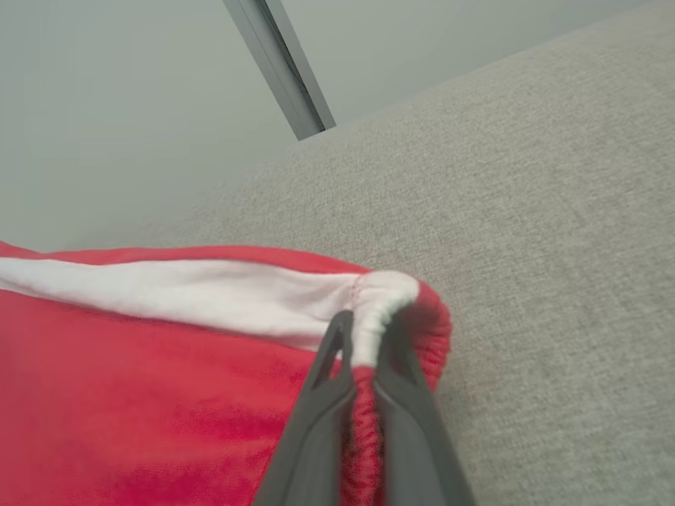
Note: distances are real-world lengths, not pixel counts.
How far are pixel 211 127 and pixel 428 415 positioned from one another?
0.675 m

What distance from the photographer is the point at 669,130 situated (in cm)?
16.0

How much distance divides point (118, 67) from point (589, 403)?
703mm

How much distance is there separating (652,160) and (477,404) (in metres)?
0.114

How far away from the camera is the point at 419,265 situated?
156 millimetres

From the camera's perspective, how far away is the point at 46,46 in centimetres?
60.7

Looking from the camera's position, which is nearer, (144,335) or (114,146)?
(144,335)

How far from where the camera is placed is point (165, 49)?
60.7 centimetres

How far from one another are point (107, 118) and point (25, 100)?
11.8cm

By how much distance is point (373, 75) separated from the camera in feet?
2.025

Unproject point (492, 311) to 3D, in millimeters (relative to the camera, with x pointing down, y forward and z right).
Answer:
(18, 129, 47)

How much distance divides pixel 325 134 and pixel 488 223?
7.45 inches

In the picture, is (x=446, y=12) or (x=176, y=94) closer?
(x=446, y=12)

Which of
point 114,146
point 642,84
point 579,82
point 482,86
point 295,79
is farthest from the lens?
point 114,146

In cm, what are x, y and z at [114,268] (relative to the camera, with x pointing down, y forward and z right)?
(0.7, 19.7, -10.1)

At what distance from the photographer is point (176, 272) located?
0.562ft

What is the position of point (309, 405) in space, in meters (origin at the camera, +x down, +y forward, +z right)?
(0.027, 0.074, -0.005)

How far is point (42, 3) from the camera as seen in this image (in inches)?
22.60

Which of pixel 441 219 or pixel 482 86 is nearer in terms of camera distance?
pixel 441 219

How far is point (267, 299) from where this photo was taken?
14.7cm

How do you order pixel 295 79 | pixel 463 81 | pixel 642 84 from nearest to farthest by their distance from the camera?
pixel 642 84
pixel 463 81
pixel 295 79

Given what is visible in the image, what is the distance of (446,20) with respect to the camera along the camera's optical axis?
1.872ft

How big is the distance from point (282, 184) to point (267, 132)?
435mm
